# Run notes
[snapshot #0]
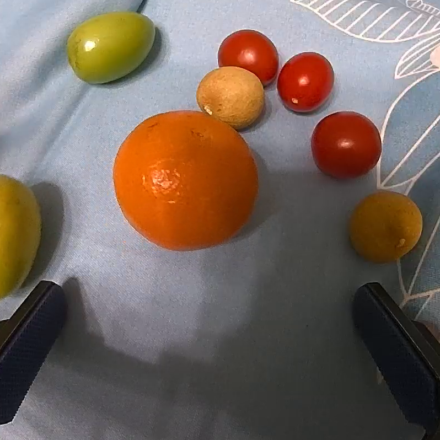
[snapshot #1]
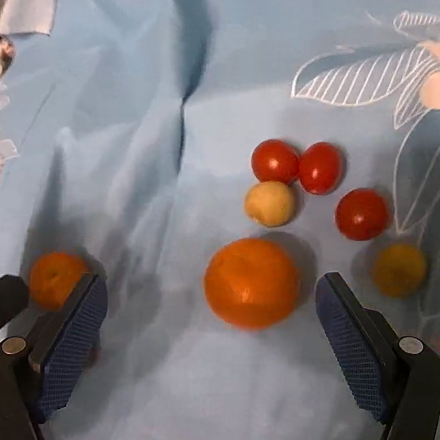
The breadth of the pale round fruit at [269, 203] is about three centimetres.
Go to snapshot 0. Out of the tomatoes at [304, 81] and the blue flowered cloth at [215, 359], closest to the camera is the blue flowered cloth.
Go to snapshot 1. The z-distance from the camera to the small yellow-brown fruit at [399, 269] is thirteen centimetres.
